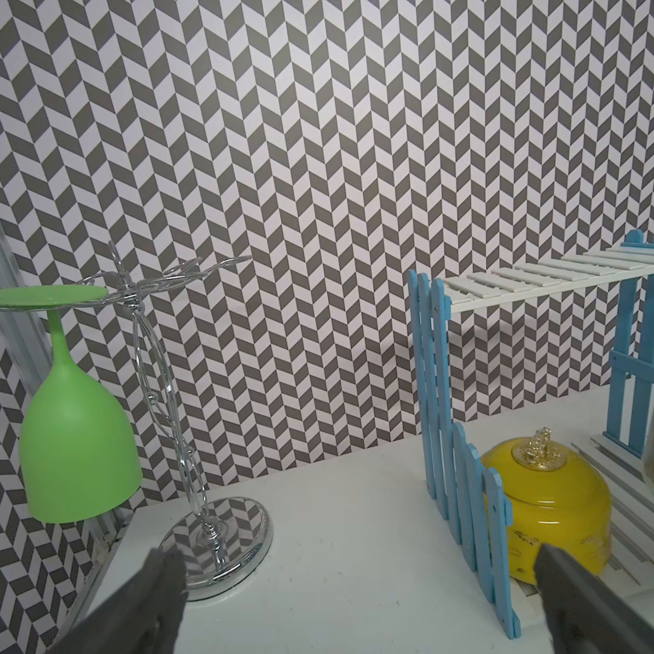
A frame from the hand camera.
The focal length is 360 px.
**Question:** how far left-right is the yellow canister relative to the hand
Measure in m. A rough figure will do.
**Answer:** Maybe 0.20 meters right.

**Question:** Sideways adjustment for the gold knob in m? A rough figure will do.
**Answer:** 0.19 meters right or so.

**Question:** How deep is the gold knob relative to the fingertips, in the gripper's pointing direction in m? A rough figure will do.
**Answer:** Approx. 0.22 meters.

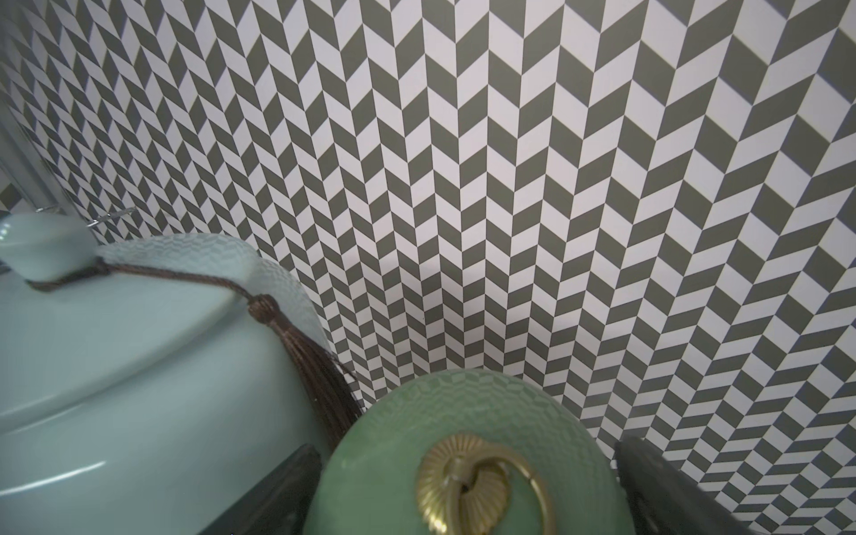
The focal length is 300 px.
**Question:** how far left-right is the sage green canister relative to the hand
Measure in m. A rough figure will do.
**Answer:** Maybe 0.03 meters right.

